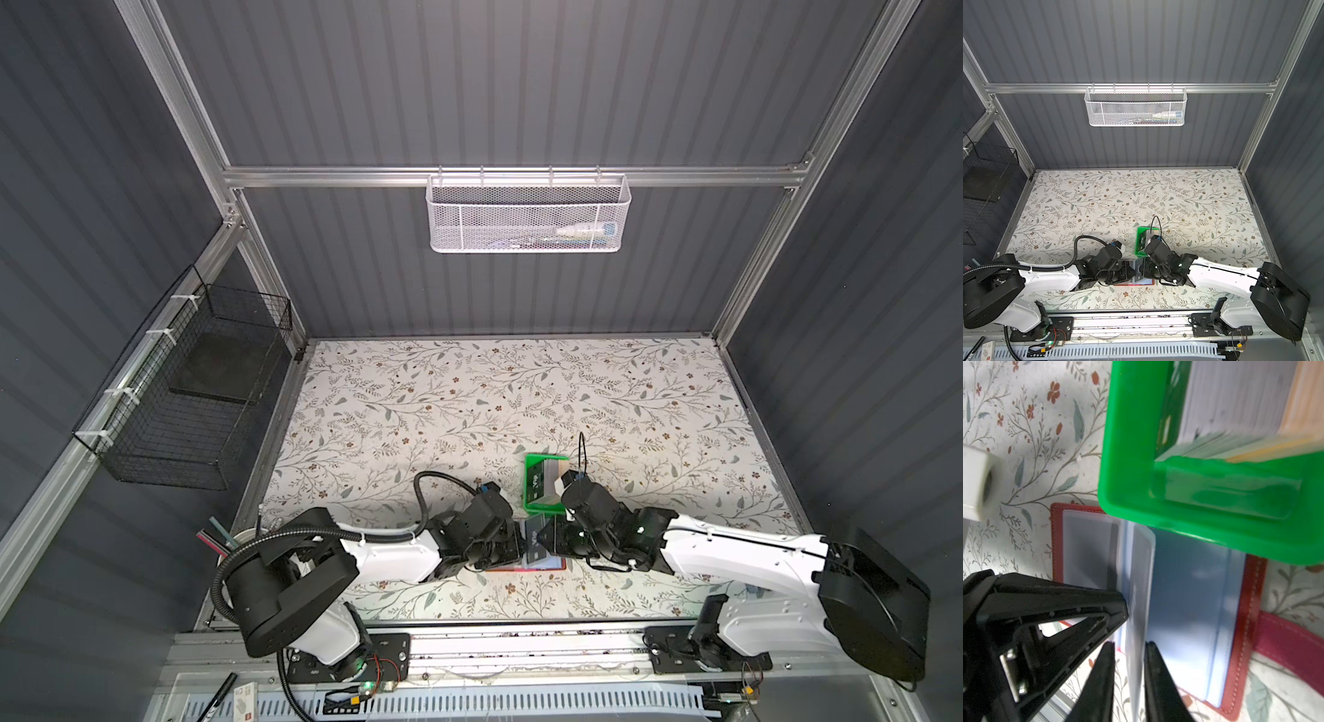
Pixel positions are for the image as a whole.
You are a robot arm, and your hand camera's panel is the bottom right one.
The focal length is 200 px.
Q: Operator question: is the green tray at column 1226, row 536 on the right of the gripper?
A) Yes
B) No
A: A)
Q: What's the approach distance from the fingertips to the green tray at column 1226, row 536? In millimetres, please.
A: 5 mm
